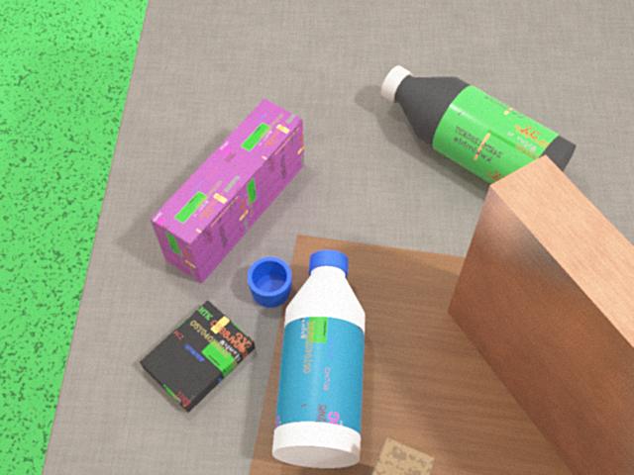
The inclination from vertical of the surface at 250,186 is 1°.
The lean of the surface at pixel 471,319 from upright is 0°.
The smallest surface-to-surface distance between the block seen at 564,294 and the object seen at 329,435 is 7 centimetres.
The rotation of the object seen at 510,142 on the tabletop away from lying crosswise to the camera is 39°.
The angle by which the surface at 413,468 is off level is 0°.
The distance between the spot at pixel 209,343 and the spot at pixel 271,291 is 7 centimetres.
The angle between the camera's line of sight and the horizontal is 60°.
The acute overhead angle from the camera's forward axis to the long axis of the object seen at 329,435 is 4°.
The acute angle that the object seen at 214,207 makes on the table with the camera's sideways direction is 55°.
